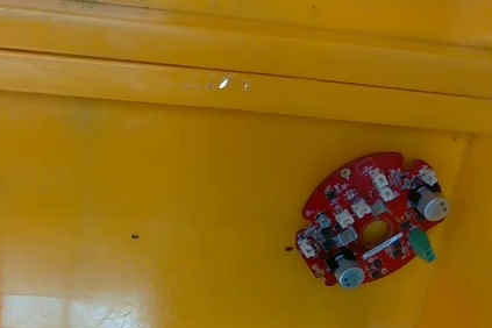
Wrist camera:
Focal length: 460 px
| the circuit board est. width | 8.7 centimetres. |
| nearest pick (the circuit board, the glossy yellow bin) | The glossy yellow bin. |
